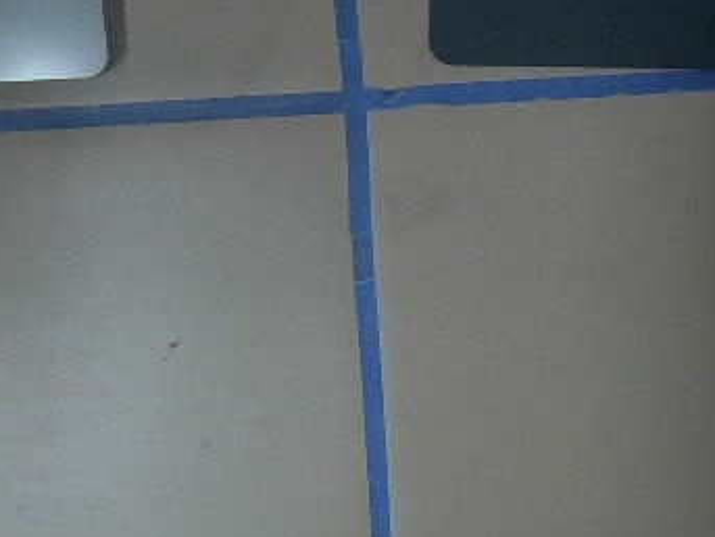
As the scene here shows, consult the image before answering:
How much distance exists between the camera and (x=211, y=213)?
1.518 feet

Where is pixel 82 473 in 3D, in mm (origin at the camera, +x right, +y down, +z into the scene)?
(-136, 102, 486)

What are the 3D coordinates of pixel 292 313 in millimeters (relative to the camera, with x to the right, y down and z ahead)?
(-31, 22, 470)

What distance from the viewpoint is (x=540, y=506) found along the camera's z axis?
1.586 ft

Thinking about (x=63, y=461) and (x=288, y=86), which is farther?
(x=63, y=461)

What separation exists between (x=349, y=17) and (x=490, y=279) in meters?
0.14

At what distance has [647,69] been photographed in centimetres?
44.5

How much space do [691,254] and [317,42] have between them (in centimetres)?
20.3

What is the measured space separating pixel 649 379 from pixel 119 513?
27.2 centimetres

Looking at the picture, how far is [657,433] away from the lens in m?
0.47

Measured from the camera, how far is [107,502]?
0.49 metres

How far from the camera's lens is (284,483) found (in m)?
0.48

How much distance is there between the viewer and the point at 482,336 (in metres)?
0.47

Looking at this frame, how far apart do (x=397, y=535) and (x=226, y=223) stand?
0.18m

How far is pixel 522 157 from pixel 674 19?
3.64 inches

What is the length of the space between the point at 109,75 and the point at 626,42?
0.24 m

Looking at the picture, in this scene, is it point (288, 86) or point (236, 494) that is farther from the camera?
point (236, 494)

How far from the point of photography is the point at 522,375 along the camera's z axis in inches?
18.58

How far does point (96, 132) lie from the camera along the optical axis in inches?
18.04

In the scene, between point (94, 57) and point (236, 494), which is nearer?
point (94, 57)

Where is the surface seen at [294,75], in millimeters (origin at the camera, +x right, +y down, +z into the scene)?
(-28, -88, 451)
